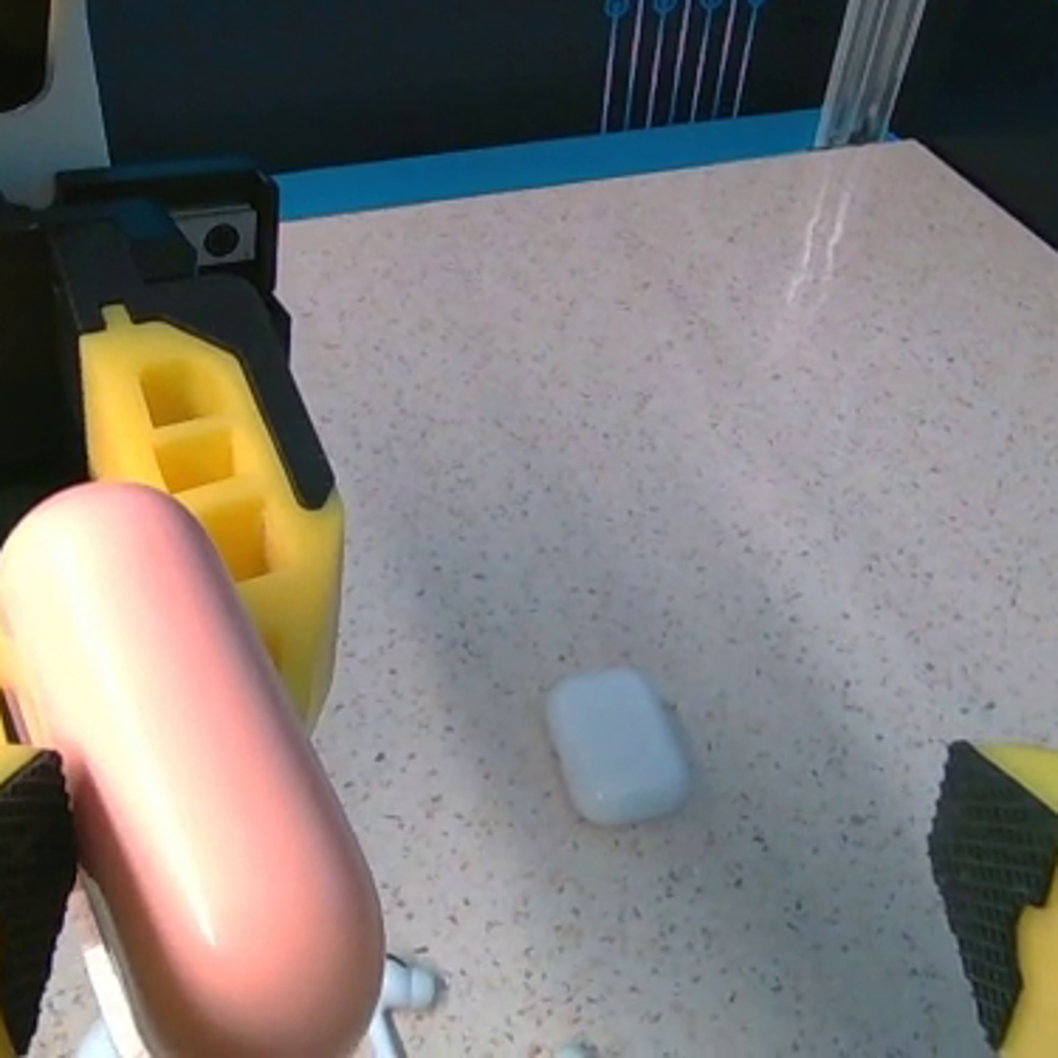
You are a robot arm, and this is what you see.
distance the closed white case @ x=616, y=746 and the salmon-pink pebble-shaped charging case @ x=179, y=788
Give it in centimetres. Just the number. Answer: 33.7
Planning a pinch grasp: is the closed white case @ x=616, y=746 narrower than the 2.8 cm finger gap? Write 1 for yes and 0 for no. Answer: 0
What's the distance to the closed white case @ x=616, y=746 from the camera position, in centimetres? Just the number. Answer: 40.4
